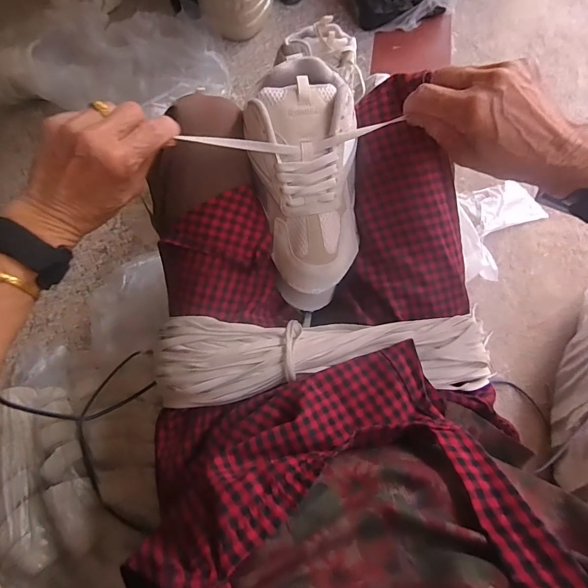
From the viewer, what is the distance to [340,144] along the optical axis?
34.6 cm

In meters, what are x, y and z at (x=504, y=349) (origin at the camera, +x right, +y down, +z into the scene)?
(0.456, 0.120, 0.800)

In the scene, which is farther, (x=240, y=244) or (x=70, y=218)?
(x=240, y=244)

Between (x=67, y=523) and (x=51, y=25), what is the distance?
1.093 m

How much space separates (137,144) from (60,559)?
22.22 inches

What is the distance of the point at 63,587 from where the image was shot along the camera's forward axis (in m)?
0.507

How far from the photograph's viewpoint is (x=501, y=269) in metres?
0.866

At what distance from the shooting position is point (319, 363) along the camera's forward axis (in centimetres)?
34.8

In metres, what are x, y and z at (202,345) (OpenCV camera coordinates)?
(-0.090, 0.050, 0.360)

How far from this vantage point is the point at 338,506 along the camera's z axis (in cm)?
23.8

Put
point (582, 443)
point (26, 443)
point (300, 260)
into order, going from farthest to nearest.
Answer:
point (582, 443)
point (26, 443)
point (300, 260)

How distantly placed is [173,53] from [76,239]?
0.924 metres

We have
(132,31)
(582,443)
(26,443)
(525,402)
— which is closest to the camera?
(26,443)

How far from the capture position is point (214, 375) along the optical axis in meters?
0.356

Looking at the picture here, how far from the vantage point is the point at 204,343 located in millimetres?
360

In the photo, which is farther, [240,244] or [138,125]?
[240,244]

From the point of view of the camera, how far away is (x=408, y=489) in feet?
0.788

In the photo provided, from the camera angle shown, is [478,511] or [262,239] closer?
[478,511]

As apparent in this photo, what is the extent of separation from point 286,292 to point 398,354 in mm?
142

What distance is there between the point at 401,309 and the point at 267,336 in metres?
0.135

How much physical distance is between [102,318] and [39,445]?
0.702 ft

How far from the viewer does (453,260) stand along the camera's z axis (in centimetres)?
37.0

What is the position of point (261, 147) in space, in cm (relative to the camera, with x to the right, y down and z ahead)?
(-3.0, -13.3, 33.6)
